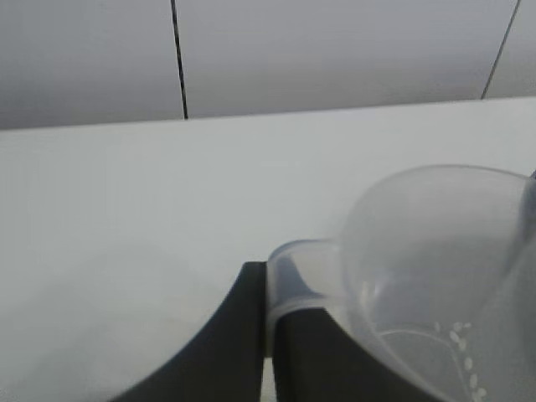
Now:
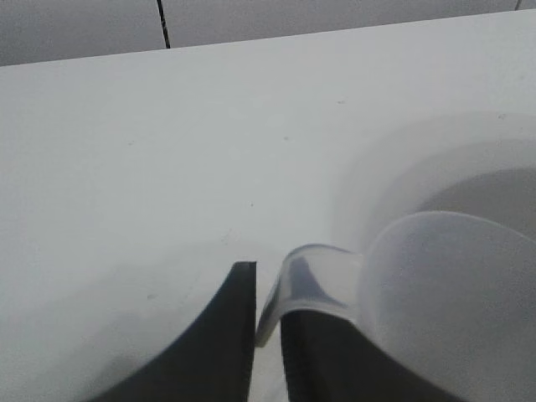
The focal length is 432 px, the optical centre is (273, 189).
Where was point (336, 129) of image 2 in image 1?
[323, 196]
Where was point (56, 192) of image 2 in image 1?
[94, 239]
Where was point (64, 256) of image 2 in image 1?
[101, 292]
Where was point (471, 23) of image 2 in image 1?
[441, 108]
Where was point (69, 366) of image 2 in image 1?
[105, 379]
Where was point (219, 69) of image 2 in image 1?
[229, 139]
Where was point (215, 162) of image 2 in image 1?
[223, 220]
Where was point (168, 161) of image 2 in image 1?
[185, 217]
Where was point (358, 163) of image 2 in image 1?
[339, 226]
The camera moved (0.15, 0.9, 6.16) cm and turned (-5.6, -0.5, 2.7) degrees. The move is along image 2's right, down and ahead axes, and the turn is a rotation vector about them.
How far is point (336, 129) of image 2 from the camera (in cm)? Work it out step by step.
Match in image 1: (323, 196)
Lens distortion: small
With the camera's turn undone = (323, 196) rotated by (5.6, 0.5, -2.7) degrees = (326, 151)
Disparity in y = 151 - 129 = 22 px
Pixels from centre = 151 - 189 = -38 px
Depth = (focal length * move down - pixels from centre * move ahead) / disparity = (432 * 0.9 - (-38) * 6.16) / 22 = (388.8 - (-234.08)) / 22 = 622.88 / 22 = 28.3 cm
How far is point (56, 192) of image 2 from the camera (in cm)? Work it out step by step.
Match in image 1: (94, 239)
Lens distortion: small
With the camera's turn undone = (94, 239) rotated by (5.6, 0.5, -2.7) degrees = (101, 205)
Disparity in x = 101 - 56 = 45 px
Pixels from centre = 101 - 273 = -172 px
Depth = (focal length * move right - pixels from centre * move ahead) / disparity = (432 * 0.15 - (-172) * 6.16) / 45 = (64.8 - (-1059.52)) / 45 = 1124.32 / 45 = 25.0 cm
